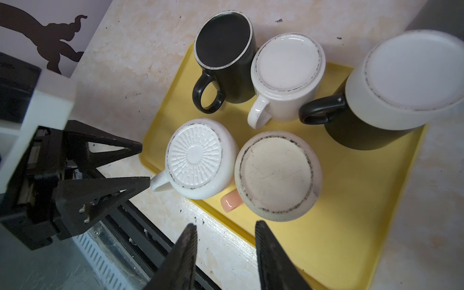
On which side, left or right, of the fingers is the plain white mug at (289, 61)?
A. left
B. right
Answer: B. right
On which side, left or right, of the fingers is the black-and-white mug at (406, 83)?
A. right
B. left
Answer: A. right
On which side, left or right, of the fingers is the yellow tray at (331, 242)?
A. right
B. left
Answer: A. right
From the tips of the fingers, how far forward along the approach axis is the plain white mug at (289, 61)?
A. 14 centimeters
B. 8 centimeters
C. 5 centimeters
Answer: A. 14 centimeters
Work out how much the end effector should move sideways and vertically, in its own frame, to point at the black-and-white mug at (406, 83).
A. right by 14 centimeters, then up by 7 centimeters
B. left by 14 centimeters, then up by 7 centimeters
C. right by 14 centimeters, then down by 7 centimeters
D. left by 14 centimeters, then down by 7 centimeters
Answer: A. right by 14 centimeters, then up by 7 centimeters
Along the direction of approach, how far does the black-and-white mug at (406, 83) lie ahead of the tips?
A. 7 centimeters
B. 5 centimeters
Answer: A. 7 centimeters
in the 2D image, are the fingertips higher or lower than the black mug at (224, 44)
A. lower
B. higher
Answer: A. lower
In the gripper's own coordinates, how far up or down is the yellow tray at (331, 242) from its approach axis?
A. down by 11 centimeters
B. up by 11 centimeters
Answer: A. down by 11 centimeters
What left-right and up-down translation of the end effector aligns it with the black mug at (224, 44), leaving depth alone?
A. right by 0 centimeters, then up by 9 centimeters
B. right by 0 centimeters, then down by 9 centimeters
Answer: A. right by 0 centimeters, then up by 9 centimeters
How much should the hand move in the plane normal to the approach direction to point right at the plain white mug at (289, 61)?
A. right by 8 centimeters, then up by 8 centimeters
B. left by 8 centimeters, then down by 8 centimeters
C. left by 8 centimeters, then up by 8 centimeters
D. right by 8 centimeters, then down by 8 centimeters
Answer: A. right by 8 centimeters, then up by 8 centimeters
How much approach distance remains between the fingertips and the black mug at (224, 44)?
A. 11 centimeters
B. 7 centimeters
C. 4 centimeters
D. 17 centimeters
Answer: D. 17 centimeters
